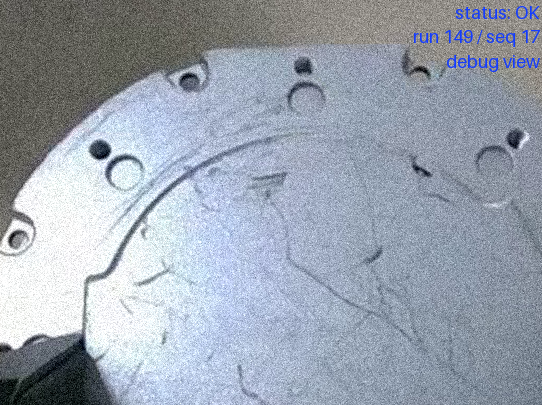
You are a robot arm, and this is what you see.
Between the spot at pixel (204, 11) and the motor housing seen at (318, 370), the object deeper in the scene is the spot at pixel (204, 11).
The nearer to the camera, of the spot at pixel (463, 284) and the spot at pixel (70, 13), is the spot at pixel (463, 284).
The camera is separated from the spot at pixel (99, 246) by 100 millimeters.
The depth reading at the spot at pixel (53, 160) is 104 millimeters.
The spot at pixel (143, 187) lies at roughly 102 millimeters from the camera.
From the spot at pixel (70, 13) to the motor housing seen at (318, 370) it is 87 millimeters.
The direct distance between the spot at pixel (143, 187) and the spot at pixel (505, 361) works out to 47 millimeters.
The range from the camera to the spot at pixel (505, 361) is 95 millimeters.
